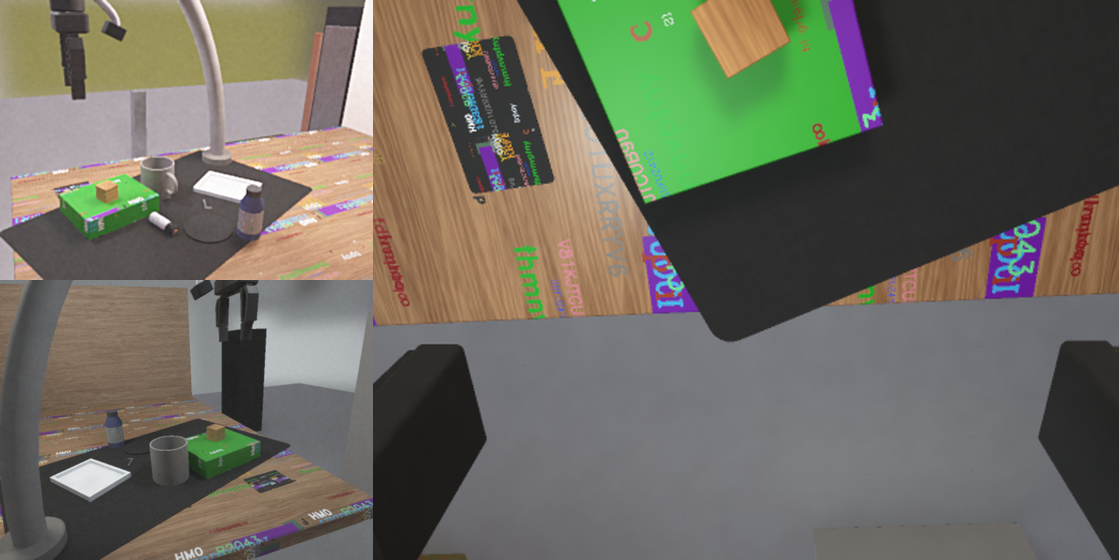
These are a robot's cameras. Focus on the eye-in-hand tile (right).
### Gripper aimed at the cube near 741,31, within 2 centimeters? Answer yes or no.
no

### Current distance from fingertips to the card?
The gap is 31.7 centimeters.

### How far must I push the gripper forward so the fingertips line up with the cube near 741,31?
The cube near 741,31: 20.0 centimeters.

